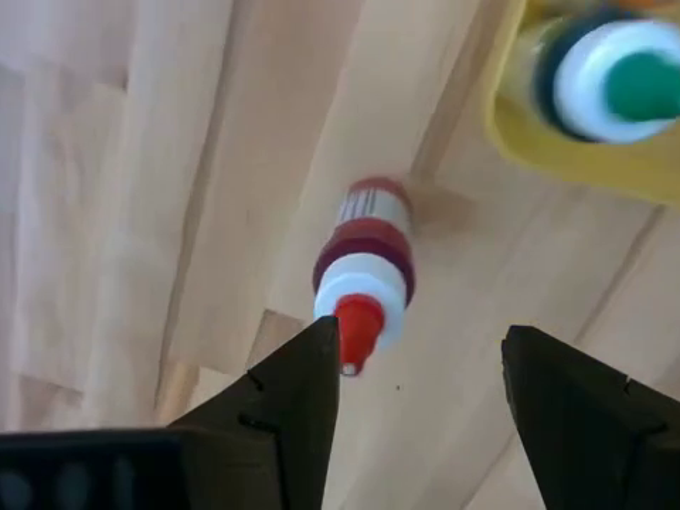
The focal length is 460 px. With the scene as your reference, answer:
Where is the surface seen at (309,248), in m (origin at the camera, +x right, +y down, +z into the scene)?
(-0.015, -0.003, 0.237)

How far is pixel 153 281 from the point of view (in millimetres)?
256

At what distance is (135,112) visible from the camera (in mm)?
220

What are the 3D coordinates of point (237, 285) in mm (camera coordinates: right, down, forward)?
(-54, 16, 251)

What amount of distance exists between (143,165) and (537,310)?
0.694 ft

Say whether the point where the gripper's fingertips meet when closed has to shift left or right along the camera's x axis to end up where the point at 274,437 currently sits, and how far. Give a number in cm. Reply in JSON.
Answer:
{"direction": "left", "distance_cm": 2.9}

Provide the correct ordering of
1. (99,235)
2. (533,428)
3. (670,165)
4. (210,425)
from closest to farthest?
(210,425)
(533,428)
(670,165)
(99,235)

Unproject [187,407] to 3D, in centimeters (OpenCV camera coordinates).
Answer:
(-9.3, 9.4, 29.1)

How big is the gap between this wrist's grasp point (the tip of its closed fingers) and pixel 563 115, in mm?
69

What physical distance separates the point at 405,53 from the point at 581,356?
0.154 m

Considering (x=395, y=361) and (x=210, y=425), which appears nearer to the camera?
(x=210, y=425)

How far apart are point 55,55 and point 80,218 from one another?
7.7cm

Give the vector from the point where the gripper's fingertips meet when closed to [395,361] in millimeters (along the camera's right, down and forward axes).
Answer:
(11, 40, 150)

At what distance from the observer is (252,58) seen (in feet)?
0.668

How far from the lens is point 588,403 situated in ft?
0.218

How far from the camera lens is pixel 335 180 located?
0.723 feet

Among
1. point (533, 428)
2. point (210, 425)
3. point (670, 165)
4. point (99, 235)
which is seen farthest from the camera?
point (99, 235)

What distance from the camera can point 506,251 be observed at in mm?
223

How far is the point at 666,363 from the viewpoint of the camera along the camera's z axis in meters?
0.237

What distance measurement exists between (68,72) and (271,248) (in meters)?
0.118

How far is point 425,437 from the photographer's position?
0.278m

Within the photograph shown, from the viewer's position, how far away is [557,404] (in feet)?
0.248

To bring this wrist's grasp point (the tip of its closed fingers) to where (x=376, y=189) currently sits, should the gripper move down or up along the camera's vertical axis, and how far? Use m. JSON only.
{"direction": "up", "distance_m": 0.049}

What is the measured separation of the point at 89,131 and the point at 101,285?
8.3 centimetres

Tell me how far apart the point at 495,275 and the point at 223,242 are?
0.461 ft

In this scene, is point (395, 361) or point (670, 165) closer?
point (670, 165)

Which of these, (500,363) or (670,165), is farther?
(500,363)
